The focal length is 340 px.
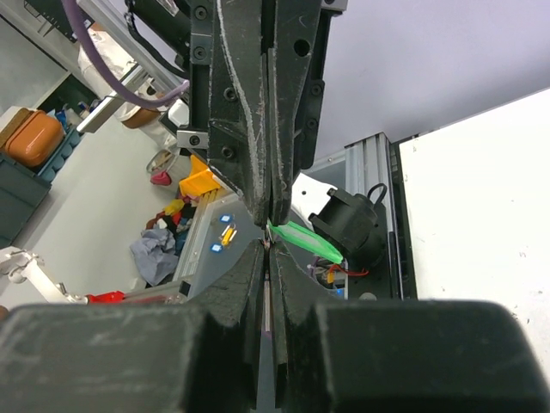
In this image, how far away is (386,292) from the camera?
0.51 meters

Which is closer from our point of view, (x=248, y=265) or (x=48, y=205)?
(x=248, y=265)

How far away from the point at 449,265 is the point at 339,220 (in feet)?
0.57

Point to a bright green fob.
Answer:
(302,238)

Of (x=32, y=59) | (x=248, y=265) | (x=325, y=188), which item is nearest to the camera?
(x=248, y=265)

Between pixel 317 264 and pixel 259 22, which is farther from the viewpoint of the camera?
pixel 317 264

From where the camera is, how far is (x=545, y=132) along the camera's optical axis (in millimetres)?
507

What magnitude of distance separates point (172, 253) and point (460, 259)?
7.359 feet

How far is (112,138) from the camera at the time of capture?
2590 millimetres

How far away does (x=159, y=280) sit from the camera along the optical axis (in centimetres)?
242.6

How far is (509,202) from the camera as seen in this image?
48.2 centimetres

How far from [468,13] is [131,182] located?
2534 millimetres

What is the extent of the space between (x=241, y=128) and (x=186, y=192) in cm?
93.2

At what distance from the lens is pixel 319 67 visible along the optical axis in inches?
7.46

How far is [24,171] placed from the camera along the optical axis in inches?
76.66

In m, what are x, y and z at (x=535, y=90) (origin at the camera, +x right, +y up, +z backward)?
(0.463, 0.202, -0.590)

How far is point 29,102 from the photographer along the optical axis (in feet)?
8.09

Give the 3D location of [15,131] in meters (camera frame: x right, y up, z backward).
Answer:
(-1.580, 0.455, -2.052)
